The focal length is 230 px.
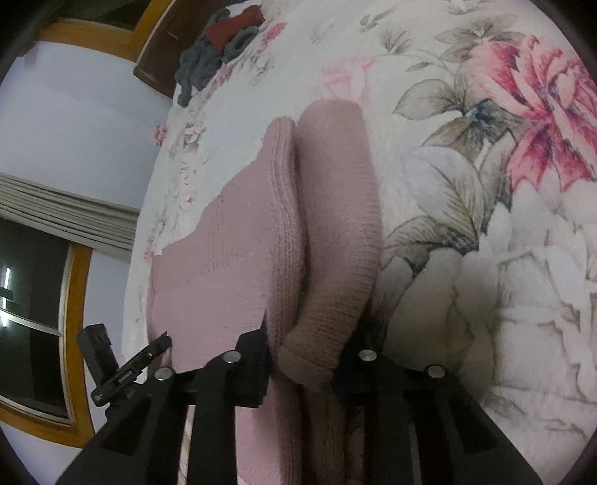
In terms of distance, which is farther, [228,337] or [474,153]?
[228,337]

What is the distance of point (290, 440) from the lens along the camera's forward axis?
0.081 m

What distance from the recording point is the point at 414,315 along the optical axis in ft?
0.275

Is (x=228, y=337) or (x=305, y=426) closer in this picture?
(x=305, y=426)

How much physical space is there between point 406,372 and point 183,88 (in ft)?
4.127

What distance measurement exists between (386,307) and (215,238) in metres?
0.180

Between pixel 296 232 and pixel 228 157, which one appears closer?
pixel 296 232

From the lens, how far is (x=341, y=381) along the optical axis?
6.9 cm

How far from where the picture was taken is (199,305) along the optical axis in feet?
0.722

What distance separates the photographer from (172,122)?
3.353 feet

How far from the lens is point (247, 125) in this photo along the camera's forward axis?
0.249m

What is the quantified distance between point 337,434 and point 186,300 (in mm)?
226

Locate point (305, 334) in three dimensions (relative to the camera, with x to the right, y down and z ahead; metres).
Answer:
(0.003, 0.031, 0.084)

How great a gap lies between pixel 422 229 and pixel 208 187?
0.304m

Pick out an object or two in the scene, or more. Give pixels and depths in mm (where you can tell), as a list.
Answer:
- sheet (485, 261): 64 mm
- wood-framed window (33, 298)
- pink sweater (231, 269)

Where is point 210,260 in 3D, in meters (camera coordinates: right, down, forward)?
(-0.089, 0.008, 0.220)

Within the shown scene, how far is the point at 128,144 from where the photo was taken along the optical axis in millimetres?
1180

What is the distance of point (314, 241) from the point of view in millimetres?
110
